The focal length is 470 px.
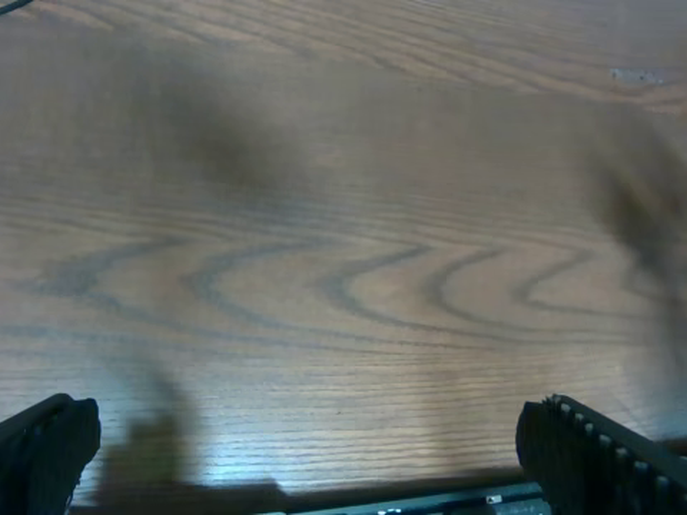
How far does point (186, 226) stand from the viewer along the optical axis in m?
0.367

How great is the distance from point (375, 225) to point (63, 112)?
0.899 feet

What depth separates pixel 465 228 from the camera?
45.7cm

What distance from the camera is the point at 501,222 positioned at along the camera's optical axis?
0.473 metres

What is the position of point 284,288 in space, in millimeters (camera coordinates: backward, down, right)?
(-384, 25, -50)

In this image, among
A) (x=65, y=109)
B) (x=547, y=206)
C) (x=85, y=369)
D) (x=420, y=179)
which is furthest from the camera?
(x=547, y=206)

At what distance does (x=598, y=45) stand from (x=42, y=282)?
64.4cm

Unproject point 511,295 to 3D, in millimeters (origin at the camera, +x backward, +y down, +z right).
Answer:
(-459, 37, 161)

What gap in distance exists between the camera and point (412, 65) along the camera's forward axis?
0.476m

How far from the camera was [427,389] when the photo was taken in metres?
0.409

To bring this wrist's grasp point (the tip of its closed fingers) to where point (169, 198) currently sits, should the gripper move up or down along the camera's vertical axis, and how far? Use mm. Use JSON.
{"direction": "up", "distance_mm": 82}

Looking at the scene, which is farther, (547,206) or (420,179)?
(547,206)

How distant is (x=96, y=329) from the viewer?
12.99 inches

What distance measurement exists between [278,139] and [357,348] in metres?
0.195

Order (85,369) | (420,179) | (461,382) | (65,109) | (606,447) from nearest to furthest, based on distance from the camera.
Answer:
(606,447) < (85,369) < (65,109) < (461,382) < (420,179)

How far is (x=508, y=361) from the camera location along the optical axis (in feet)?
1.452

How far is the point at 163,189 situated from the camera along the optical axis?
1.203 ft

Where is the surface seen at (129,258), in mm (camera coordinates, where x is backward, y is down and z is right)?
(-347, 1, -165)

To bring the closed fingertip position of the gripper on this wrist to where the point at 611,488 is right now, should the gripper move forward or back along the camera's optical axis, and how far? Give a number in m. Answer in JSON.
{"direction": "back", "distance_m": 0.026}

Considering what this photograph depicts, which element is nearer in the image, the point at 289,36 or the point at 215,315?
the point at 215,315

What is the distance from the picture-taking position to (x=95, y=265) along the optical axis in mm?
338

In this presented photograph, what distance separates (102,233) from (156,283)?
56 millimetres

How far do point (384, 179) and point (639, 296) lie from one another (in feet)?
1.012

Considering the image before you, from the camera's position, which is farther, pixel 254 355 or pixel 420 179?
pixel 420 179

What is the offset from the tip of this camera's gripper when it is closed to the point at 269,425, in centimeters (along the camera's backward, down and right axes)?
(-26.4, 9.7, -5.0)

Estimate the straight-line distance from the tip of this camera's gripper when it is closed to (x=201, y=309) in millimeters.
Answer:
283

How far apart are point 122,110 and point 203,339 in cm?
19.8
